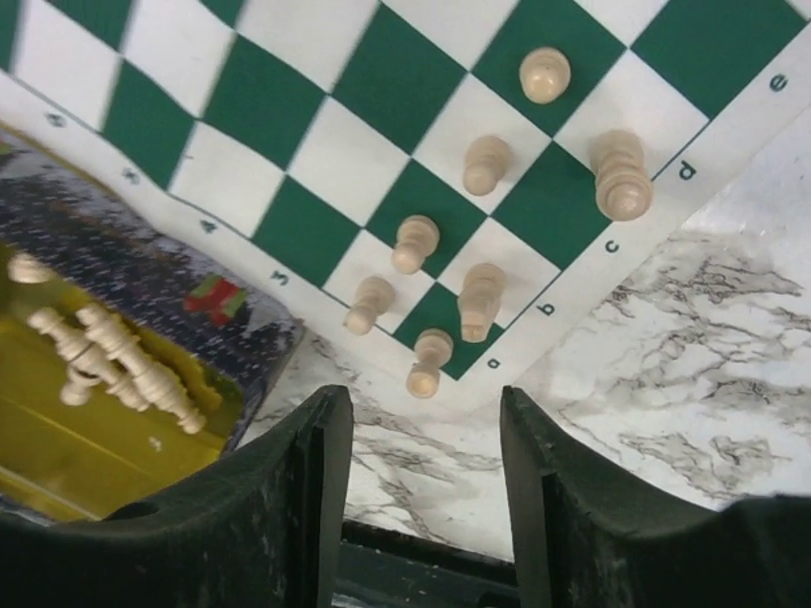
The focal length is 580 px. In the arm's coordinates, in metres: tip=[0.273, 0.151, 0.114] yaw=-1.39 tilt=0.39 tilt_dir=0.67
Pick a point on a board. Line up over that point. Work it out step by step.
Board: pixel (274, 119)
Spot straight below the gripper: (478, 248)
Offset right in the image ≈ -0.078 m
Offset up in the image ≈ 0.049 m
Image right, in the arm's axes = (cos(yaw), sin(yaw)) = (cos(-1.39), sin(-1.39)) = (0.180, -0.984)
Image up, in the arm's axes = (-sin(yaw), cos(yaw)) = (0.984, 0.180)
Move = offset right × image right + offset up × image up = -0.078 × (0.180, -0.984) + 0.049 × (0.984, 0.180) = (0.034, 0.086) m
Target = tip + move = (0.273, 0.151) + (0.034, 0.086) = (0.307, 0.237) m
Distance to move = √(0.034² + 0.086²) = 0.092 m
Lined up to begin with (within 0.02 m)? 0.092 ≥ 0.02, so no
